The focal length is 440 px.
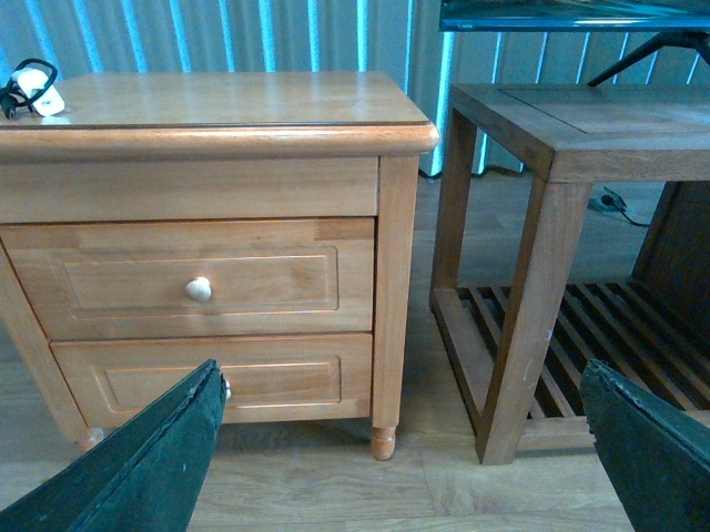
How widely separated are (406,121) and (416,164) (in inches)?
1.59

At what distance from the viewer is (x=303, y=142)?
385 millimetres

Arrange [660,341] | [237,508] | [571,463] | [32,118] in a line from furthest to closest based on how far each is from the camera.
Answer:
[660,341]
[571,463]
[237,508]
[32,118]

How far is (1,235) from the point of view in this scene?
16.81 inches

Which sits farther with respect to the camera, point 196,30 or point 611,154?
point 196,30

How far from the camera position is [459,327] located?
0.84 meters

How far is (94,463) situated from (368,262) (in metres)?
0.41

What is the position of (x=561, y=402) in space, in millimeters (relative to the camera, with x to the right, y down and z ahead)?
(323, 206, 688)

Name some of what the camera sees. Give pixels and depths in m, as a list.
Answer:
- side table (577,123): 0.494 m

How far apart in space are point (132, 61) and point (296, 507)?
1413mm

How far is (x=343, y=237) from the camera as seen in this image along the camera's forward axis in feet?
1.48

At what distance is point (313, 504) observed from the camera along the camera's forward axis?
604mm

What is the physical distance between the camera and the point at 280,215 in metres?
0.43

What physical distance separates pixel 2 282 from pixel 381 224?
39.6 centimetres

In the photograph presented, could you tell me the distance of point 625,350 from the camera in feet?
2.58

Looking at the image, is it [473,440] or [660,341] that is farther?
[660,341]

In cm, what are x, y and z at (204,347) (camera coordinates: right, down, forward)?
(-17.7, 8.9, 51.6)

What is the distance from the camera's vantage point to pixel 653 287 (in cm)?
94.2
